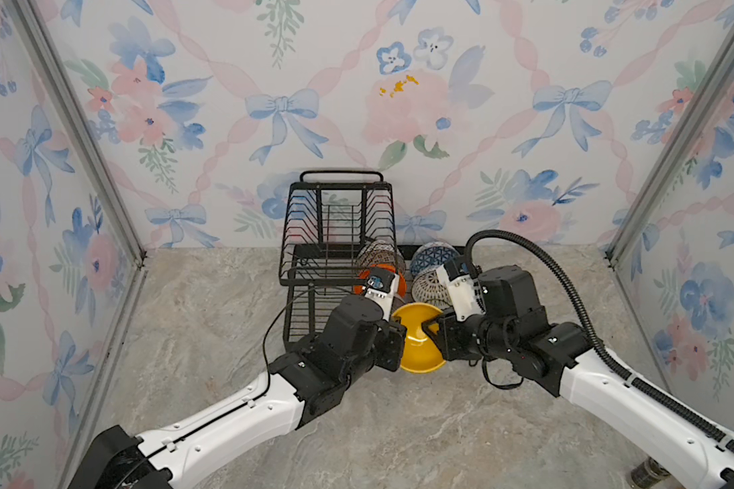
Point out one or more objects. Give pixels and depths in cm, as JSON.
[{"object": "blue triangle patterned bowl", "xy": [436, 254], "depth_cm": 115.5}, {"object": "black wire dish rack", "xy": [339, 221], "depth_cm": 120.5}]
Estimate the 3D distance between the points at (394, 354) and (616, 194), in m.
0.759
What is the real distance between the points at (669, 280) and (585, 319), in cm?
67.7
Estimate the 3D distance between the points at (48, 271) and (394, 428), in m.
0.696
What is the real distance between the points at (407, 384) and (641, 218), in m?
0.672
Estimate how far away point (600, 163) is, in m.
1.074
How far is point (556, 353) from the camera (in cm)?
57.6
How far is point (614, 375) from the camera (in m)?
0.539
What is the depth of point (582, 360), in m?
0.563
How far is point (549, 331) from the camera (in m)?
0.616
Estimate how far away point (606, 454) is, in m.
0.915
